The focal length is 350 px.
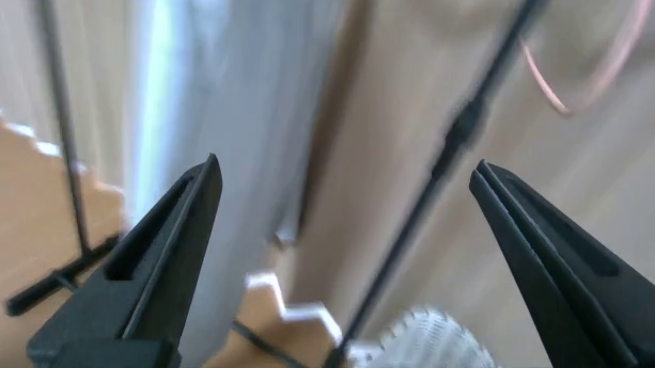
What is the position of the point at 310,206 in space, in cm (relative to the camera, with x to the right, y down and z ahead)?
(-4.2, 5.6, 85.9)

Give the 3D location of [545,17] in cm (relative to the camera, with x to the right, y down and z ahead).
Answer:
(31.2, -23.9, 49.6)

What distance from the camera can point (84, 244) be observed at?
0.95 meters

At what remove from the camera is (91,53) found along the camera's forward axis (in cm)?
86.1

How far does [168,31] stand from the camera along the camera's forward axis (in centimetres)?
25.1

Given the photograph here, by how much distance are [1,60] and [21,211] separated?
0.45 meters

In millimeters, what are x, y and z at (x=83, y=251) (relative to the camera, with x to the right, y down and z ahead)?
(-683, 189, 951)

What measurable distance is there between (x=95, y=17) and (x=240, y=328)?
860mm

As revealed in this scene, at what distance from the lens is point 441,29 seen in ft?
1.80

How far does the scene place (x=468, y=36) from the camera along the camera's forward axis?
54.1 centimetres

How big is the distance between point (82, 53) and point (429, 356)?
3.479 feet

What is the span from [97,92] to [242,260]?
2.273ft

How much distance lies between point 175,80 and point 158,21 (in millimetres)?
46

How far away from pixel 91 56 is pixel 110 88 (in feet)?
0.29

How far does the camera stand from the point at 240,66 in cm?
33.4

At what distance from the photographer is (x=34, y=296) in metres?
0.85

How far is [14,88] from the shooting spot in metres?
1.04

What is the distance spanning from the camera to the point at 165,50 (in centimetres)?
25.9
